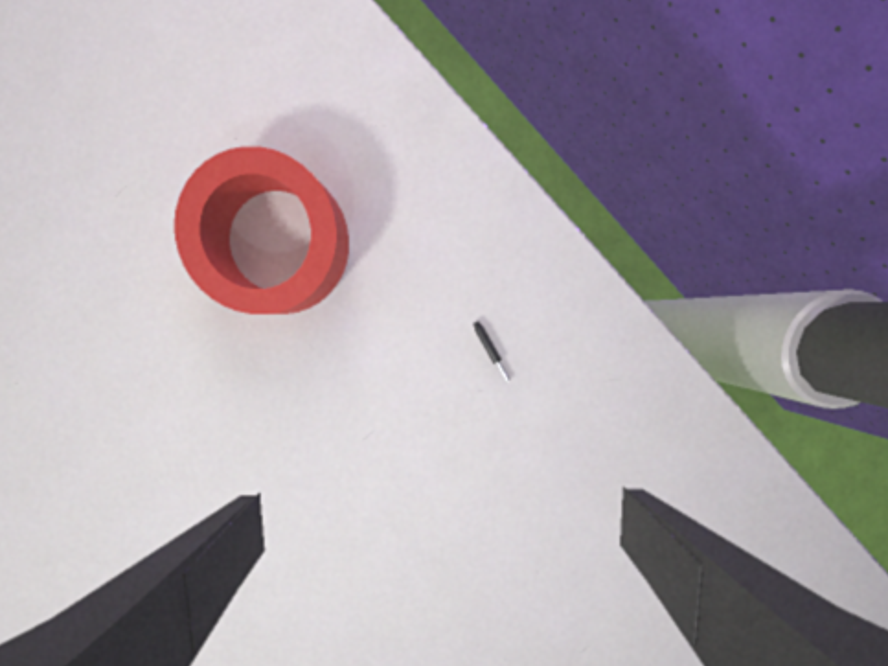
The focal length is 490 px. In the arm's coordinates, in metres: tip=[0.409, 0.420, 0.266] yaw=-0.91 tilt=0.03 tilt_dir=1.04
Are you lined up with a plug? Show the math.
Plug: pixel (489, 348)
Going straight down, the gripper lands at: (442, 382)
Offset right in the picture ≈ 0.038 m
Offset up in the picture ≈ 0.028 m
Picture right, in the arm's axes = (cos(yaw), sin(yaw)) = (cos(-0.91), sin(-0.91)) = (0.614, -0.790)
Picture up, in the arm's axes = (-sin(yaw), cos(yaw)) = (0.790, 0.614)
Move = offset right × picture right + offset up × picture up = 0.038 × (0.614, -0.790) + 0.028 × (0.790, 0.614) = (0.045, -0.013) m
Target = tip + move = (0.409, 0.420) + (0.045, -0.013) = (0.454, 0.407) m
Length of the move = √(0.045² + (-0.013)²) = 0.047 m
Lined up (within 0.02 m)? 0.047 ≥ 0.02, so no
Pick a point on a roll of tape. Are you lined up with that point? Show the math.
Roll of tape: pixel (217, 214)
Going straight down, the gripper lands at: (442, 382)
Offset right in the picture ≈ -0.161 m
Offset up in the picture ≈ 0.129 m
Picture right, in the arm's axes = (cos(yaw), sin(yaw)) = (cos(-0.91), sin(-0.91)) = (0.614, -0.790)
Picture up, in the arm's axes = (-sin(yaw), cos(yaw)) = (0.790, 0.614)
Move = offset right × picture right + offset up × picture up = -0.161 × (0.614, -0.790) + 0.129 × (0.790, 0.614) = (0.003, 0.206) m
Target = tip + move = (0.409, 0.420) + (0.003, 0.206) = (0.412, 0.626) m
Length of the move = √(0.003² + 0.206²) = 0.206 m
Lined up (within 0.02 m)? 0.206 ≥ 0.02, so no
